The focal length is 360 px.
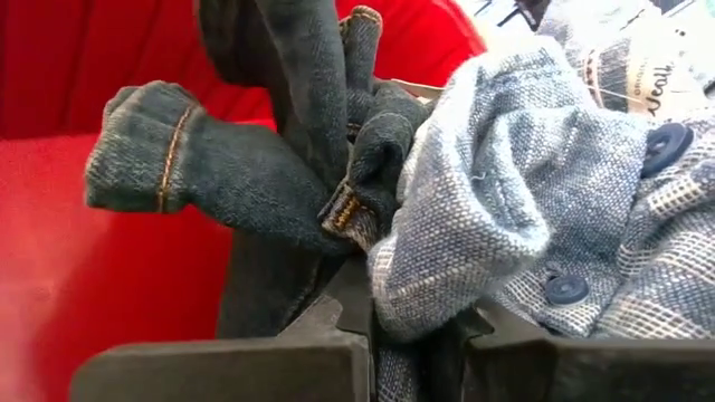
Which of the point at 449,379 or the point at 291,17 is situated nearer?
the point at 449,379

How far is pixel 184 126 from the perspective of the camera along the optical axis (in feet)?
0.34

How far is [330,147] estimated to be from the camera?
10.8cm

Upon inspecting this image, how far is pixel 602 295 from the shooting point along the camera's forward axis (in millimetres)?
101

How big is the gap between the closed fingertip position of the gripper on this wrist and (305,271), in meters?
0.03

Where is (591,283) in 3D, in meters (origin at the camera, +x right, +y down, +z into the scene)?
(0.066, 0.022, 0.103)

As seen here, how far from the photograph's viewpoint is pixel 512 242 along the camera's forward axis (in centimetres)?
6.5

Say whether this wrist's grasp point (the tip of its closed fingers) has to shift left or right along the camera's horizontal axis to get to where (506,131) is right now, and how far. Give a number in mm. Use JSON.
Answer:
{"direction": "right", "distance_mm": 24}

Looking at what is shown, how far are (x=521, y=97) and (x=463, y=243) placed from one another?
48 mm

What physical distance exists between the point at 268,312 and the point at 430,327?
0.07 m

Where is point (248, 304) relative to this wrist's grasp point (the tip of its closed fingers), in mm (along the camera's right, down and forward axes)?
(-50, 17, 20)

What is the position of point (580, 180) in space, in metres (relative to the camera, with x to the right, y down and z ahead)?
(0.061, -0.007, 0.099)

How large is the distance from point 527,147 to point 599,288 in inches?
1.87

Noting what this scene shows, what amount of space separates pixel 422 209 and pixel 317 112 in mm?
52

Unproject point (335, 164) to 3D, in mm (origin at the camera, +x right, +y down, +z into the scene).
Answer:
(-7, -12, 109)

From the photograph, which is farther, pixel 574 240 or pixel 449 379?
pixel 574 240

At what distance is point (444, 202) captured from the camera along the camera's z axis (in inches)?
2.72

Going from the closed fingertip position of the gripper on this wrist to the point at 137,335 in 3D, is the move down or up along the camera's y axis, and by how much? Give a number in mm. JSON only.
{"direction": "down", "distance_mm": 63}

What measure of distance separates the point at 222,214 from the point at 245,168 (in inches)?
0.59

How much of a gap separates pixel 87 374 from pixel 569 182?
10.9cm

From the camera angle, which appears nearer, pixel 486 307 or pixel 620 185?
pixel 486 307

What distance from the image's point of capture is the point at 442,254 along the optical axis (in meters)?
0.07

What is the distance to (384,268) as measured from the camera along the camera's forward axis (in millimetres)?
74

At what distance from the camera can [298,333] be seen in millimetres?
60

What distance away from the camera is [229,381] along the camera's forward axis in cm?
3.6
